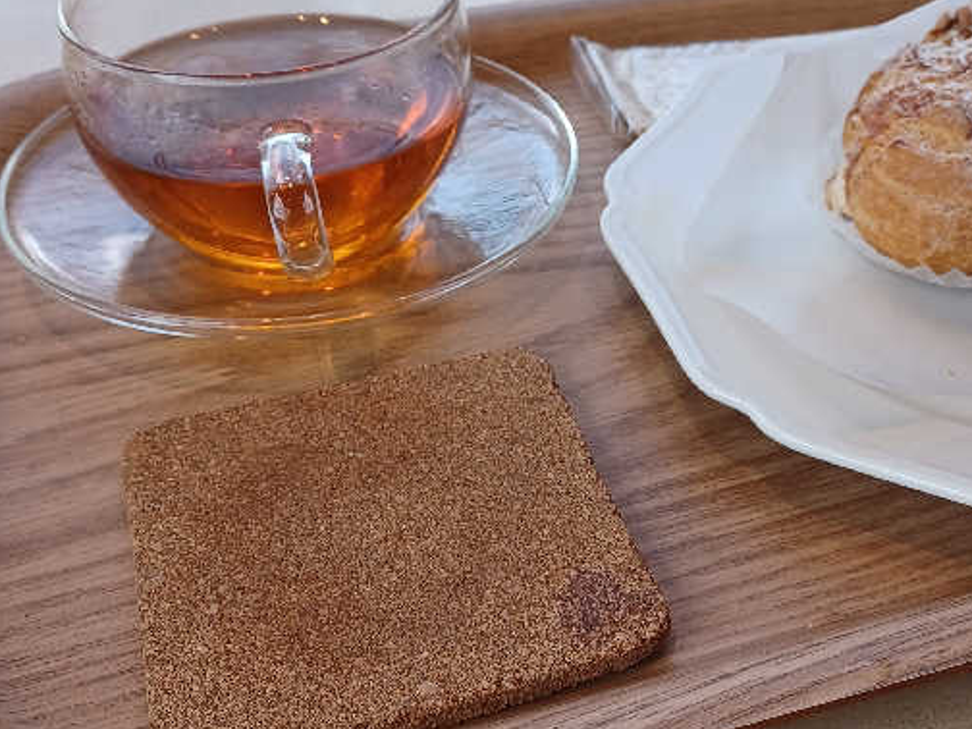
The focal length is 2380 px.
What depth does the camera see the glass saucer at, in cm? -> 55.9
What's the end-to-end length of the glass saucer, in cm? -> 13.4
What's the distance from my viewpoint to the cork coaster, in cm? -> 48.4
How far is the glass teacup from where the picture was taken, in cm? -> 53.0
